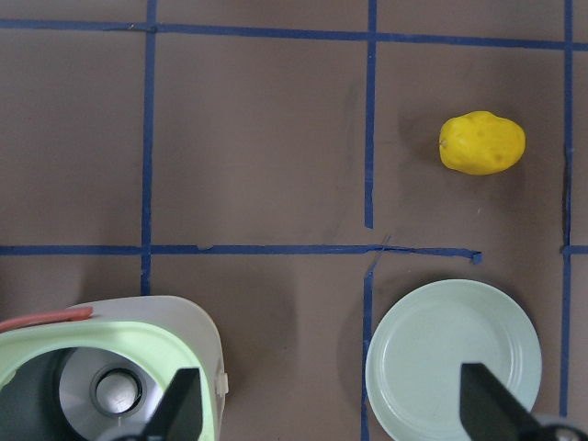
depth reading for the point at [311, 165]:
18.8 in.
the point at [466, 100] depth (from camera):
19.3 in.
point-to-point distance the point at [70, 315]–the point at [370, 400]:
12.2 in.
